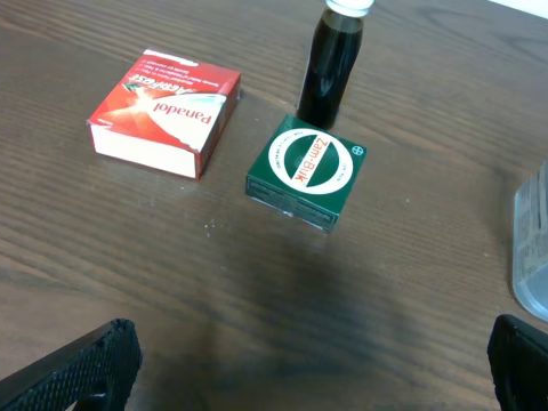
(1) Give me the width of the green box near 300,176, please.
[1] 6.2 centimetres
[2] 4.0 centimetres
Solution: 1
